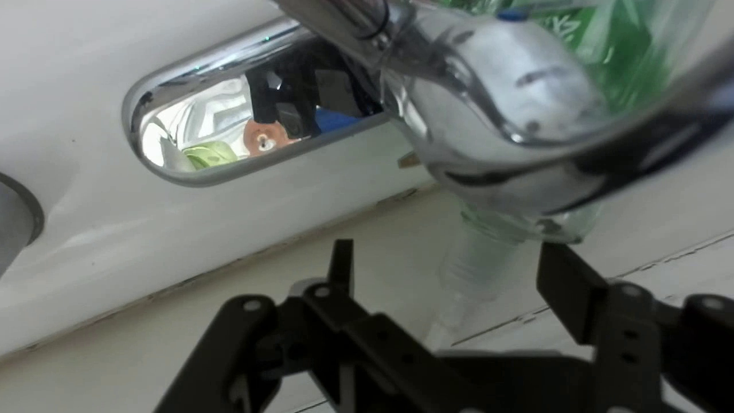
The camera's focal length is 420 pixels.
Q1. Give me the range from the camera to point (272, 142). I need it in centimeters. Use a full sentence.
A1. Looking through the camera, point (272, 142) is about 19.4cm away.

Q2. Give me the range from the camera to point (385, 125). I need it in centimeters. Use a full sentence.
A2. Looking through the camera, point (385, 125) is about 20.8cm away.

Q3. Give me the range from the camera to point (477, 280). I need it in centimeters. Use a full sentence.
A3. Looking through the camera, point (477, 280) is about 19.7cm away.

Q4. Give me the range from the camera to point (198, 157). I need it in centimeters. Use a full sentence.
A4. Looking through the camera, point (198, 157) is about 19.2cm away.

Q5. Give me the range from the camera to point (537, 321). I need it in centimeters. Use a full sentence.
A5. Looking through the camera, point (537, 321) is about 19.5cm away.

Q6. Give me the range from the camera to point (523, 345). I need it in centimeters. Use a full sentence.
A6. Looking through the camera, point (523, 345) is about 19.3cm away.

